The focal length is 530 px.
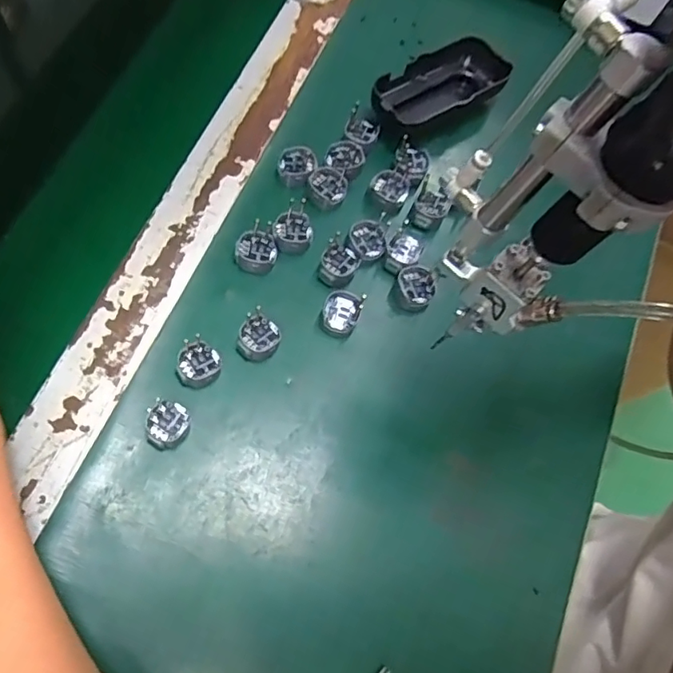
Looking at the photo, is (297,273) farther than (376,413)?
Yes

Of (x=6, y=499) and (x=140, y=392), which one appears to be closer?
(x=6, y=499)

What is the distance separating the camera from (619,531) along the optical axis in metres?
0.473

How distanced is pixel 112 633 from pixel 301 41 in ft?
1.594

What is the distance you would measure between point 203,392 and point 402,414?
129 millimetres

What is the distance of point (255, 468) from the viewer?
311mm

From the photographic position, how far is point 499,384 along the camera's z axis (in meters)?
0.368

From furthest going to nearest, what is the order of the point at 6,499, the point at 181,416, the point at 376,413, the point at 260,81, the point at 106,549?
1. the point at 260,81
2. the point at 376,413
3. the point at 181,416
4. the point at 106,549
5. the point at 6,499

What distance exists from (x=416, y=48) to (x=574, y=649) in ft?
1.693

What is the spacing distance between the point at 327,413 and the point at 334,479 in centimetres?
4.3

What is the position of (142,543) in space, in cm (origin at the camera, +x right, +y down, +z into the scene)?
(-11.4, 12.2, 27.9)

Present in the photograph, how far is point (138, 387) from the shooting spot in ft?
1.033

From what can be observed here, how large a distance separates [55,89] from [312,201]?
0.624m

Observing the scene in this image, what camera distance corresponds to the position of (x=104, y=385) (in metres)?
0.314

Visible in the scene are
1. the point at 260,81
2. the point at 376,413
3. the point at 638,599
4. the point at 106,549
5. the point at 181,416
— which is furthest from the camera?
the point at 260,81

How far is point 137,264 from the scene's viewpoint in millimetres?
359

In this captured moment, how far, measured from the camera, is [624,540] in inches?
18.08

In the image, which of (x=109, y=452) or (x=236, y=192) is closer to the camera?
(x=109, y=452)

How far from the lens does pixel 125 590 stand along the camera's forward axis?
26.3 cm

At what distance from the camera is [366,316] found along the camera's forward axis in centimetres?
38.0

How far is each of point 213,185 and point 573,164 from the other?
10.43 inches

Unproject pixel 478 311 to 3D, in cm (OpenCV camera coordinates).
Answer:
(6.4, -0.9, 27.4)

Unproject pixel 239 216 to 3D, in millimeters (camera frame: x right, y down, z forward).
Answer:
(-75, -85, 398)
